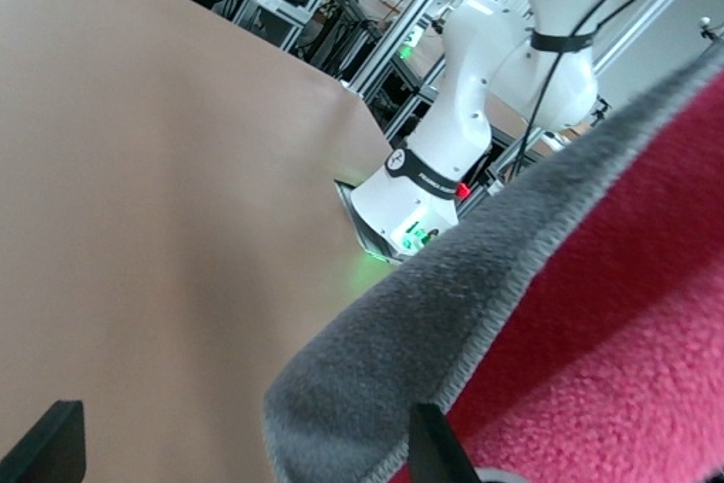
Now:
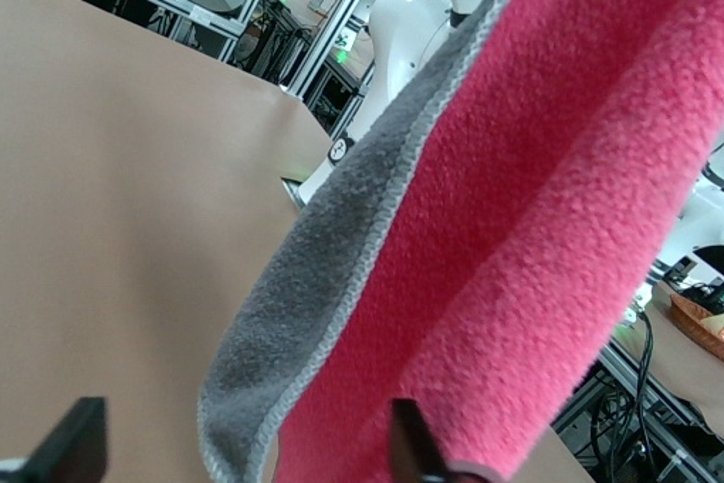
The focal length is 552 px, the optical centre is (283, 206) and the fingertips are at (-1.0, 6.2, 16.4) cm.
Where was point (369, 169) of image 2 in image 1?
[467, 279]
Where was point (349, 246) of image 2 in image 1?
[442, 342]
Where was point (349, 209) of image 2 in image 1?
[443, 306]
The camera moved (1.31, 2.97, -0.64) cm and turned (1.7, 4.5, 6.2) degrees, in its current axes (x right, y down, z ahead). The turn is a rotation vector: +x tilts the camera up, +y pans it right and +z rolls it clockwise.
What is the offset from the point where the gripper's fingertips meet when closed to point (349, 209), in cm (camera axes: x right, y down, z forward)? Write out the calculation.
Same point in image 1: (443, 306)
Lens distortion: small
With the camera's turn undone = (443, 306) rotated by (-1.7, -4.5, -6.2) degrees = (408, 305)
Parallax in y = 305 - 209 = 96 px
Pixels from centre = 305 - 206 = 99 px
Depth = (focal length × move down - pixels from centre × move ahead) / parallax = (552 × 2.97 - 99 × (-0.64)) / 96 = (1639.44 - (-63.36)) / 96 = 1702.8 / 96 = 17.7 cm
Right of the camera = (x - centre x) × depth / focal length = (349 - 283) × 17.7 / 552 = 2.1 cm
Down from the camera = (y - centre y) × depth / focal length = (209 - 206) × 17.7 / 552 = 0.1 cm
Offset = (right, down, depth) - fingertips = (2.1, 0.1, 17.7) - (-1.0, 6.2, 16.4) = (3.1, -6.1, 1.3) cm
Between the fingers? no
